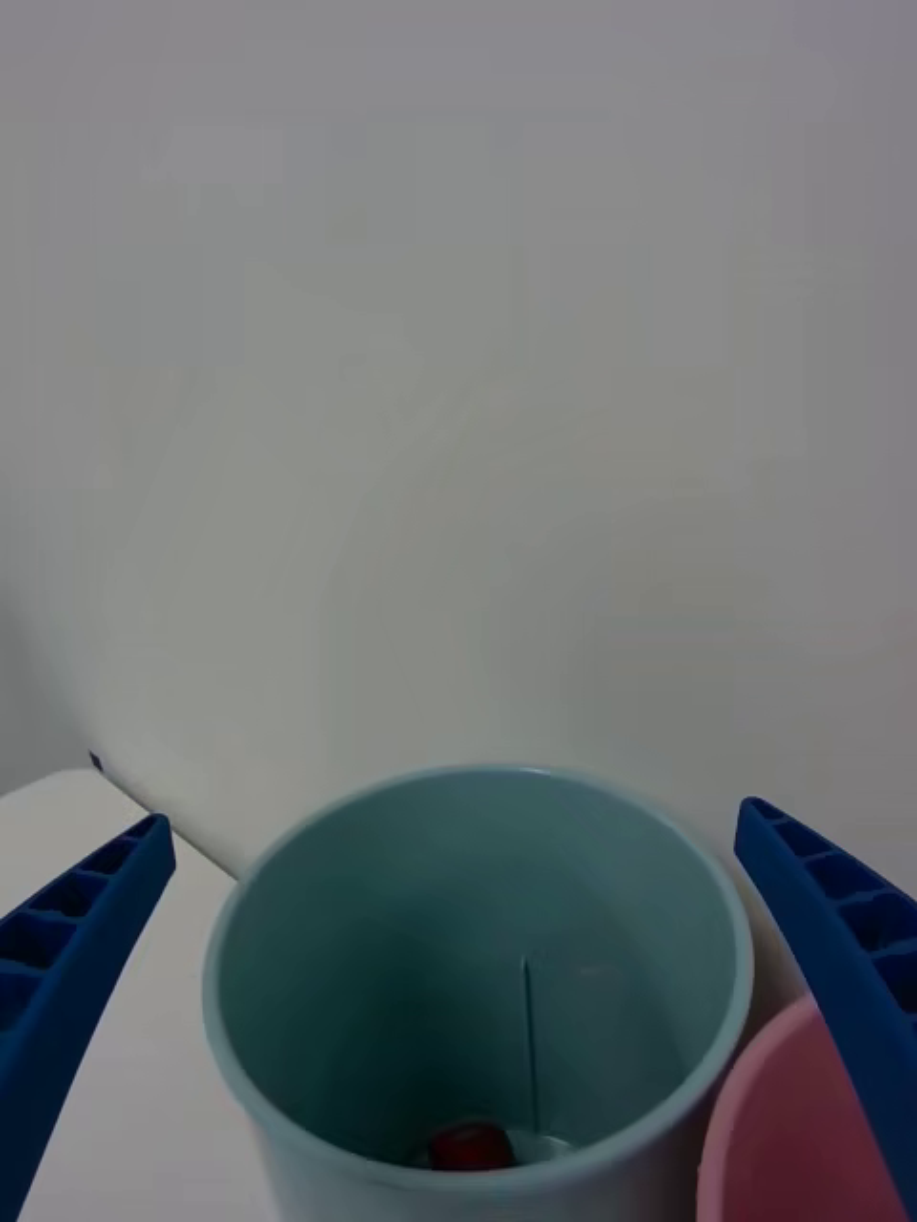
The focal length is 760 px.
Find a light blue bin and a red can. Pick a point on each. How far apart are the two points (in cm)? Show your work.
Light blue bin: pixel (287, 1072), depth ≈ 27.0 cm
Red can: pixel (465, 1148), depth ≈ 35.4 cm
Difference across the image ≈ 11.1 cm
Depth difference = 35.4 − 27.0 = 8.4 cm
Straight-line distance = √(difference across the image² + depth difference²) = √(11.1² + 8.4²) = 13.9 cm
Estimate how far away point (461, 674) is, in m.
0.336
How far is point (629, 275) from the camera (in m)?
0.225
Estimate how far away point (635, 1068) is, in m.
0.307
